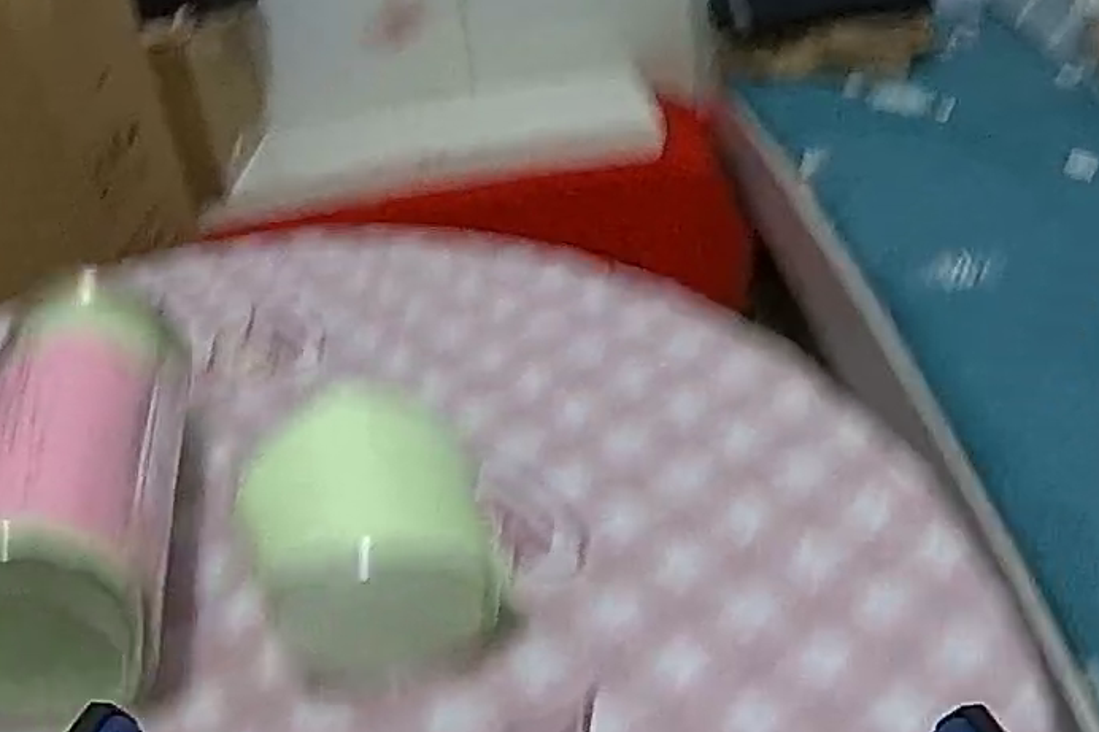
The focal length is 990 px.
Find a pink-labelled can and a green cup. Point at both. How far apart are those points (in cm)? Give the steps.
Pink-labelled can: at (38, 588), depth ≈ 20.9 cm
Green cup: at (374, 551), depth ≈ 21.1 cm
Gap in the image plane ≈ 8.2 cm
Depth gap = 21.1 - 20.9 = 0.2 cm
Total distance = √(gap in the image plane² + depth gap²) = √(8.2² + 0.2²) = 8.2 cm
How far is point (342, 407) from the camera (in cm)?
22.6
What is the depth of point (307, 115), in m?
1.61
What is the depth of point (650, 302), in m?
0.36
